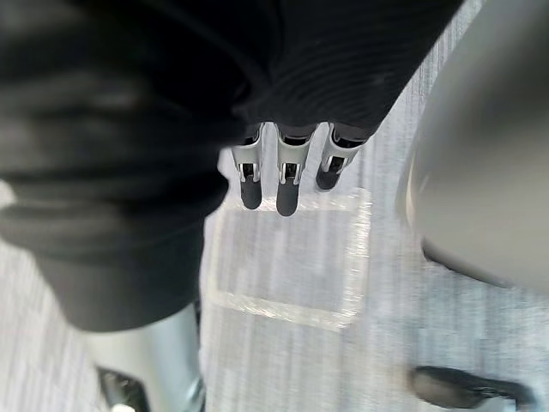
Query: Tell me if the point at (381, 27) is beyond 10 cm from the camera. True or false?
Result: false
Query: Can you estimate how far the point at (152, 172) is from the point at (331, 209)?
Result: 57.8 cm
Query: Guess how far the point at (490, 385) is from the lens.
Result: 42.6 cm
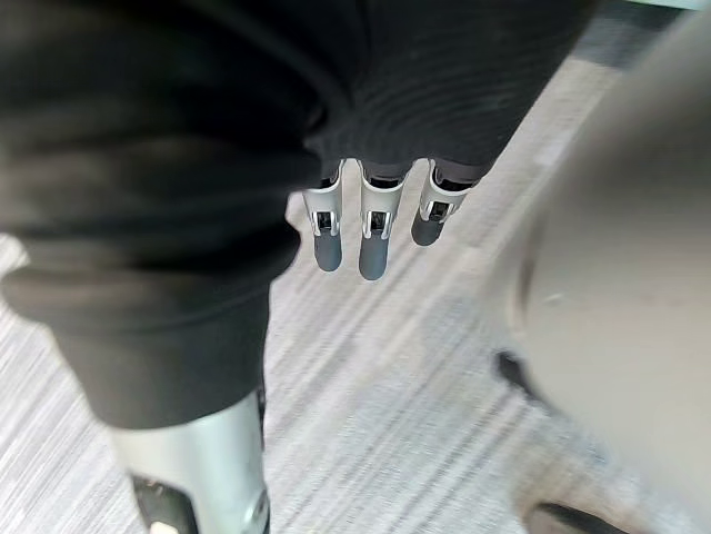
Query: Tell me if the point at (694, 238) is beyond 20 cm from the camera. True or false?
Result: false
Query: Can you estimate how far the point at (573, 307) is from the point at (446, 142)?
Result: 9.8 cm
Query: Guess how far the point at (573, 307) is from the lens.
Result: 13.6 cm
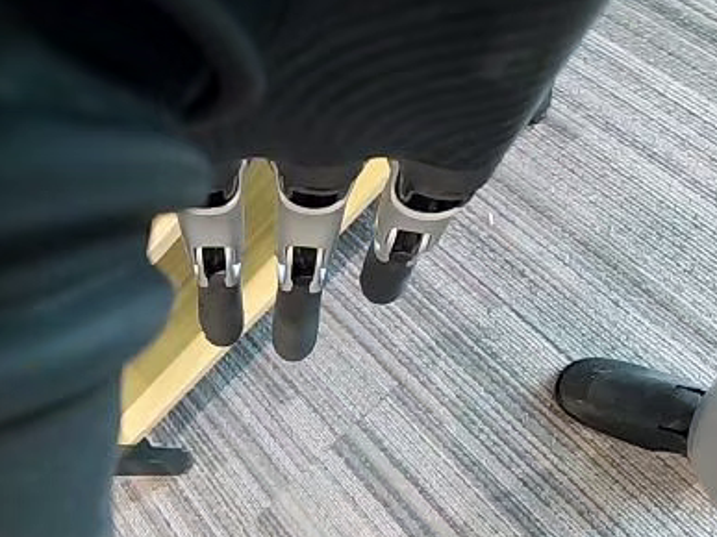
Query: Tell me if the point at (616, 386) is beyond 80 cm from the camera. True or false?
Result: false
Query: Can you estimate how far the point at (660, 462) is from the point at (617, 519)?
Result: 6.2 cm
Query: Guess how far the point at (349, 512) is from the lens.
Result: 55.4 cm
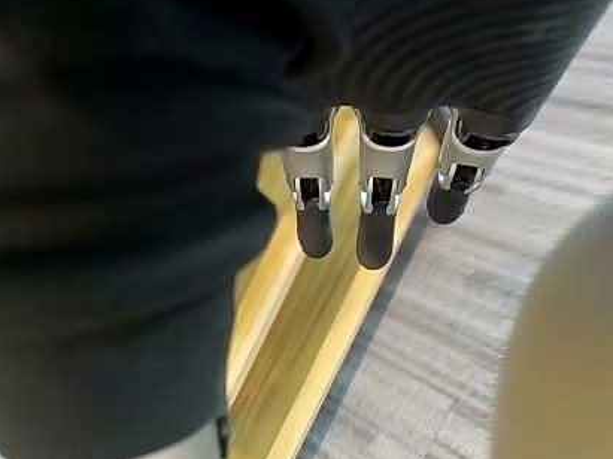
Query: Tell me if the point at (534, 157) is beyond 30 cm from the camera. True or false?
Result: true
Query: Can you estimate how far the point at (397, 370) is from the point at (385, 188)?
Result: 50.7 cm
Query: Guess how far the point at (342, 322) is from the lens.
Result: 54.4 cm
